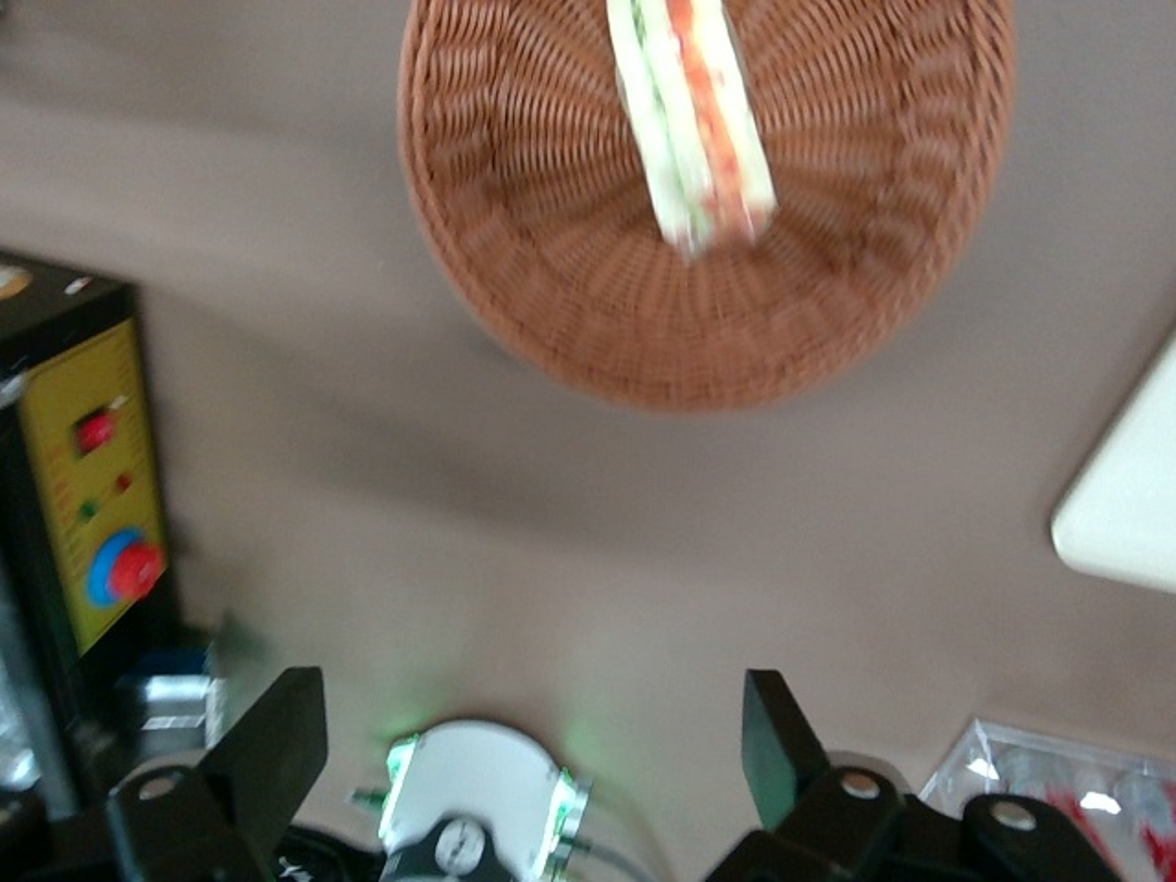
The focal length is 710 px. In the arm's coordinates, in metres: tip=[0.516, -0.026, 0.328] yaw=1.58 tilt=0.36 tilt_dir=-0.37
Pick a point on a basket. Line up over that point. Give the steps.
Basket: pixel (879, 100)
Going straight down, the gripper lands at: (638, 293)
Gap right in the image ≈ 0.122 m
Gap up in the image ≈ 0.107 m
Image right, in the arm's axes = (cos(yaw), sin(yaw)) = (cos(1.58), sin(1.58)) = (-0.009, 1.000)
Image up, in the arm's axes = (-sin(yaw), cos(yaw)) = (-1.000, -0.009)
Move = gap right × image right + gap up × image up = 0.122 × (-0.009, 1.000) + 0.107 × (-1.000, -0.009) = (-0.108, 0.121) m
Target = tip + move = (0.516, -0.026) + (-0.108, 0.121) = (0.408, 0.095) m
Distance to move = √((-0.108)² + 0.121²) = 0.162 m
Lined up before moving (within 0.02 m)? 0.162 ≥ 0.02, so no
